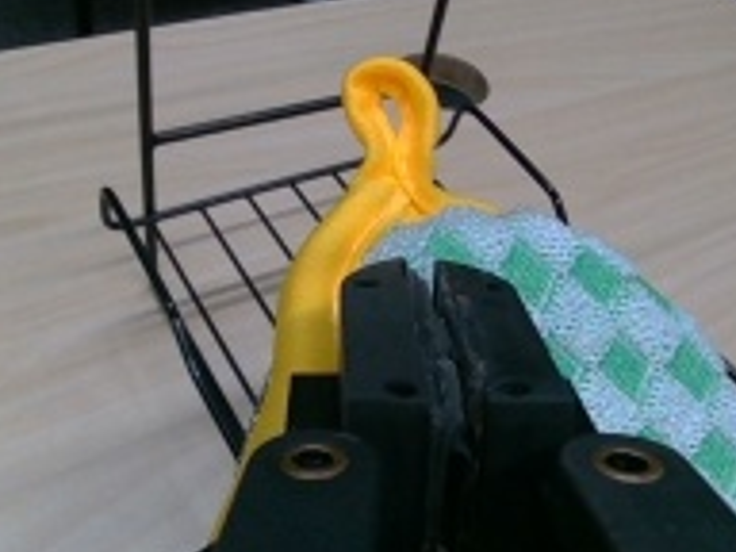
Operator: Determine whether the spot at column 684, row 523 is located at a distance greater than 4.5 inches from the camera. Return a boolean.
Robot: False
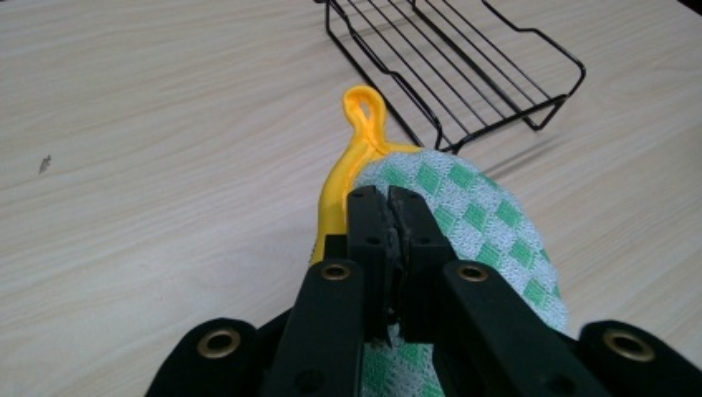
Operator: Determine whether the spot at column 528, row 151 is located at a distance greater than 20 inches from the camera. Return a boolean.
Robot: False
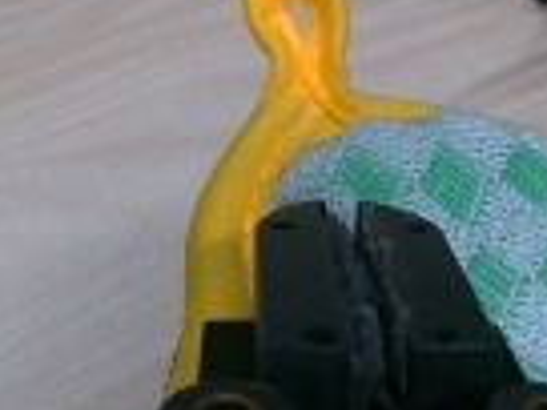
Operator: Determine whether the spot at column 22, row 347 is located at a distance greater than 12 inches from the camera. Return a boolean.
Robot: False
